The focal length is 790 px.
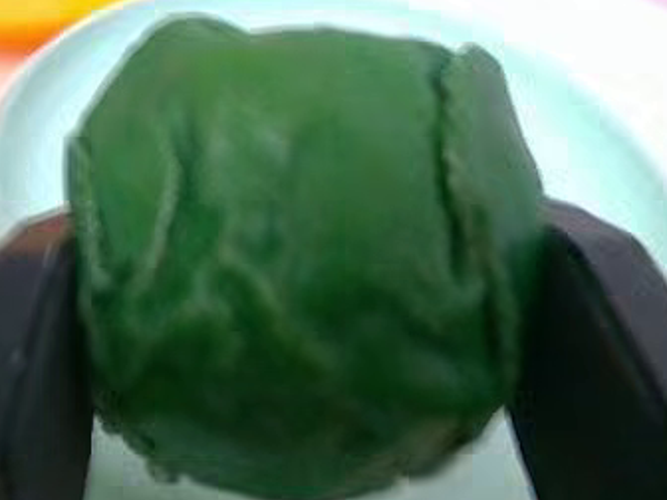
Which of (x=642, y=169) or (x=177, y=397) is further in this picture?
(x=642, y=169)

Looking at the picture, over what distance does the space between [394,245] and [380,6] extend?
236mm

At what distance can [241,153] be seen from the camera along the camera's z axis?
7.0 centimetres

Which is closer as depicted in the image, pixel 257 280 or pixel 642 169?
pixel 257 280

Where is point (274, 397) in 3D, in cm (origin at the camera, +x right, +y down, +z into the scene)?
(-0.6, 1.3, 7.4)

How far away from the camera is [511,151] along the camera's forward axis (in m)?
0.083

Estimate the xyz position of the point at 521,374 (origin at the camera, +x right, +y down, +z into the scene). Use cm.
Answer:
(1.9, 1.3, 8.8)

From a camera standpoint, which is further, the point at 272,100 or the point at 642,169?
the point at 642,169

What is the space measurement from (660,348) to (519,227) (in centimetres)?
1.6

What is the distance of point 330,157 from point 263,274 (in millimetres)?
12

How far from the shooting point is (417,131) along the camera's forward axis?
7.5 centimetres

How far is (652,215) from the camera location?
238 millimetres

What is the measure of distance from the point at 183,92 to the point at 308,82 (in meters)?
0.012

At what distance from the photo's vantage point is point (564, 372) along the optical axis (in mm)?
79

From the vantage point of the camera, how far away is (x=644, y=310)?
73 millimetres

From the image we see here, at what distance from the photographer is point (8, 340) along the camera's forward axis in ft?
0.213

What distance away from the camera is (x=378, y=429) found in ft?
0.253

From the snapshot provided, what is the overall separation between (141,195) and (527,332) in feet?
0.134

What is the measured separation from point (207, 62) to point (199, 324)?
0.086ft

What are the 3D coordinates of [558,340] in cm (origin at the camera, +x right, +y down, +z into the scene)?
(2.1, 0.8, 8.0)

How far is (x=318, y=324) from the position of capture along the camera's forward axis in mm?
71
